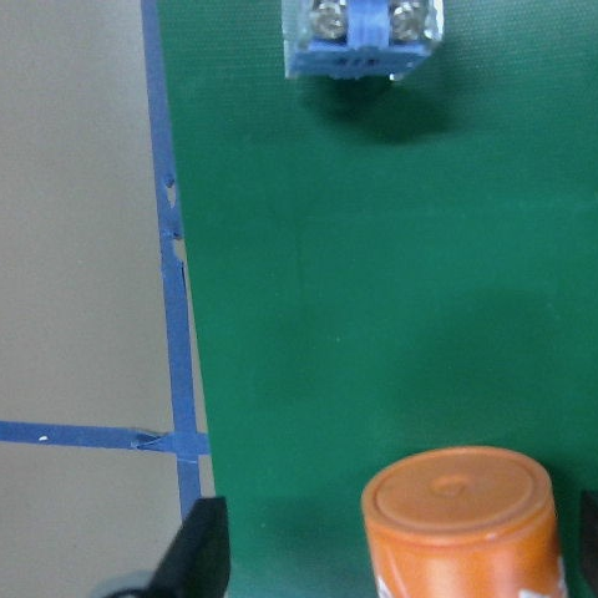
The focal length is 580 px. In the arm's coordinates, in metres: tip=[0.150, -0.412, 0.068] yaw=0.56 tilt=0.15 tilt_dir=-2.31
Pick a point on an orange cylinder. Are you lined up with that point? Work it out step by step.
Orange cylinder: pixel (461, 500)
Where the gripper would land: (401, 511)
Gap right in the picture ≈ 0.016 m
Gap up in the picture ≈ 0.011 m
Picture right, in the arm's axes = (cos(yaw), sin(yaw)) = (cos(0.56), sin(0.56)) = (0.847, 0.531)
Picture up, in the arm's axes = (-sin(yaw), cos(yaw)) = (-0.531, 0.847)
Move = gap right * picture right + gap up * picture up = 0.016 * (0.847, 0.531) + 0.011 * (-0.531, 0.847) = (0.008, 0.018) m
Goal = tip + move = (0.150, -0.412) + (0.008, 0.018) = (0.158, -0.394) m
Distance to move = sqrt(0.008^2 + 0.018^2) = 0.01970 m
Lined up (within 0.02 m)? 0.01970 < 0.02, so yes
